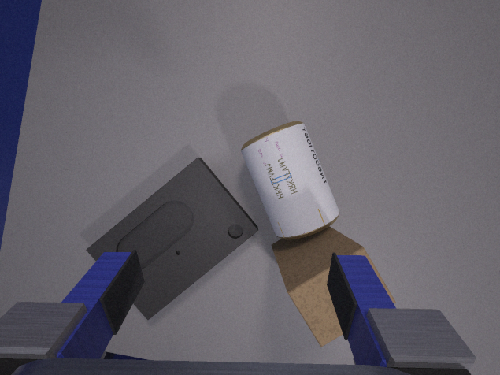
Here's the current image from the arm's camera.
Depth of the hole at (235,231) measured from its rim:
1.0 centimetres
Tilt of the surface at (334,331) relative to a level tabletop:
0°
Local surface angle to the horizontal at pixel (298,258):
90°
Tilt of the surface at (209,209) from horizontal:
0°
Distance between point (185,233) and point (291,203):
13.5 centimetres
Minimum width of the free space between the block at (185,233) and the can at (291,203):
1.8 centimetres
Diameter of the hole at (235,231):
1.8 centimetres
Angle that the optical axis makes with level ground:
87°
